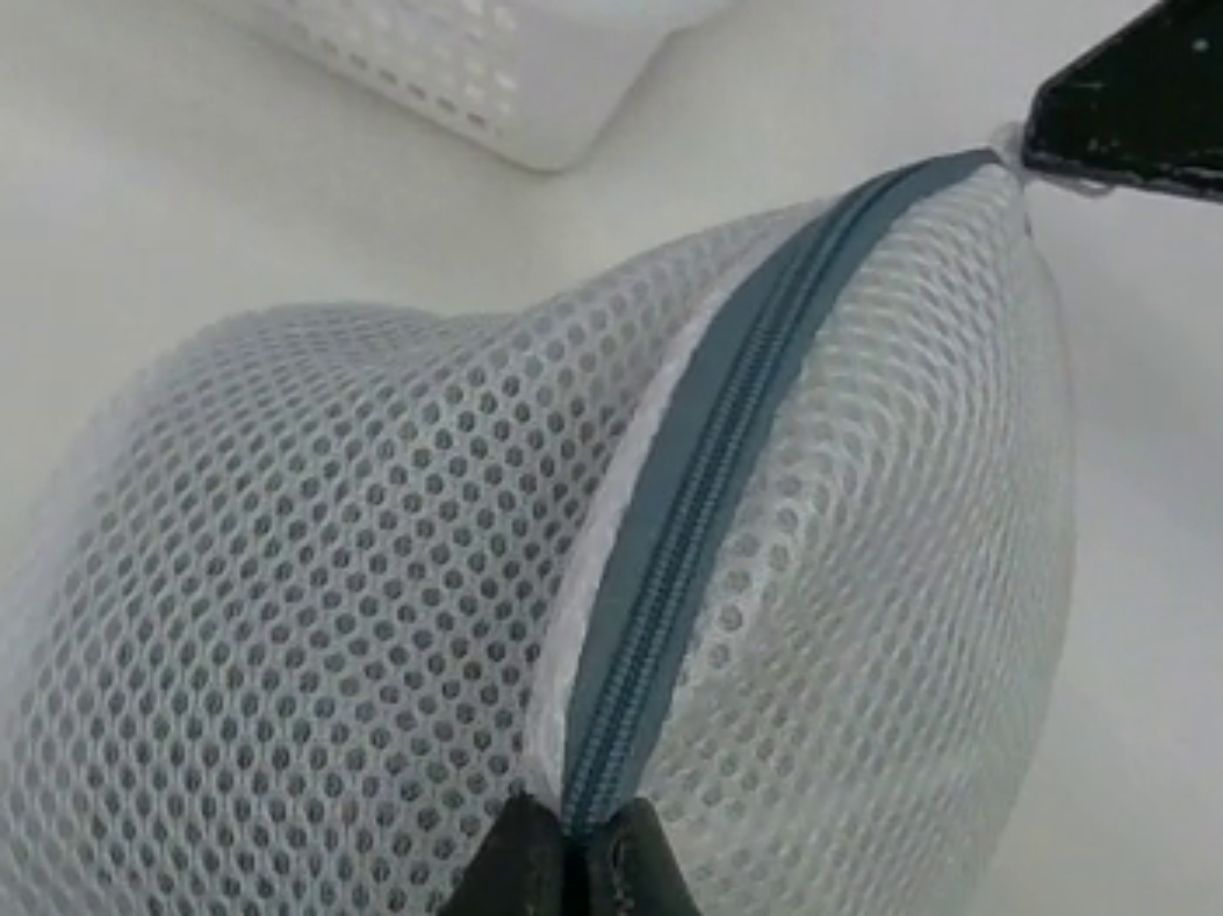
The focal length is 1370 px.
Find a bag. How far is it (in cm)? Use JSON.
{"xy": [695, 538], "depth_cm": 14.6}
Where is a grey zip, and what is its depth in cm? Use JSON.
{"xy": [740, 377], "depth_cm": 15.4}
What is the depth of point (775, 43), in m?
0.478
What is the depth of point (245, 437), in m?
0.178
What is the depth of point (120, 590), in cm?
17.7
